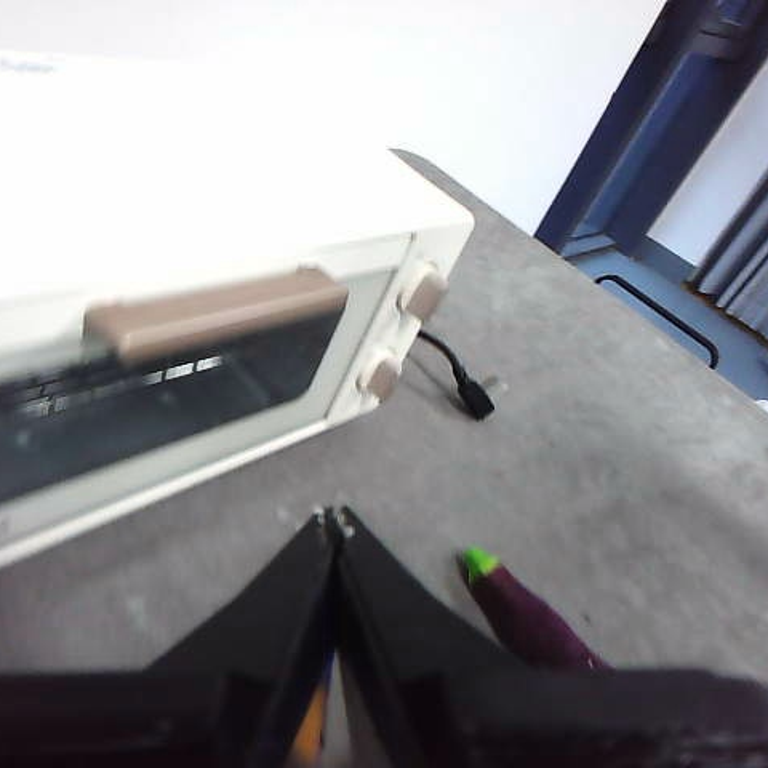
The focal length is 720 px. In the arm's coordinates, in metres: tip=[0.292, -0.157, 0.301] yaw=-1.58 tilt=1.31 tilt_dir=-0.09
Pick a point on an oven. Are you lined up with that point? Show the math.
Oven: pixel (116, 306)
Going straight down, the gripper lands: below the picture
Offset right in the picture ~ -0.073 m
Offset up in the picture ~ 0.191 m
Picture right, in the arm's axes = (cos(yaw), sin(yaw)) = (cos(-1.58), sin(-1.58)) = (-0.009, -1.000)
Picture up, in the arm's axes = (-sin(yaw), cos(yaw)) = (1.000, -0.009)
Move = offset right * picture right + offset up * picture up = -0.073 * (-0.009, -1.000) + 0.191 * (1.000, -0.009) = (0.192, 0.071) m
Goal = tip + move = (0.292, -0.157) + (0.192, 0.071) = (0.484, -0.086) m
Length of the move = sqrt(0.192**2 + 0.071**2) = 0.205 m
Lined up (within 0.02 m)? 0.205 >= 0.02, so no
